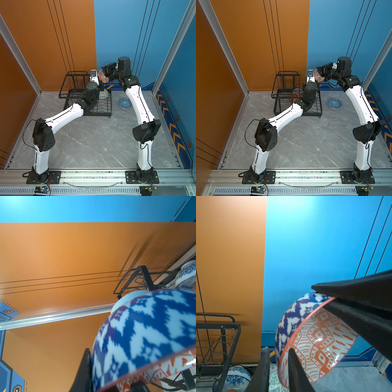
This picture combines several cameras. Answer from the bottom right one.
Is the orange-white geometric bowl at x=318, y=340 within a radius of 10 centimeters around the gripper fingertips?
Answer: Yep
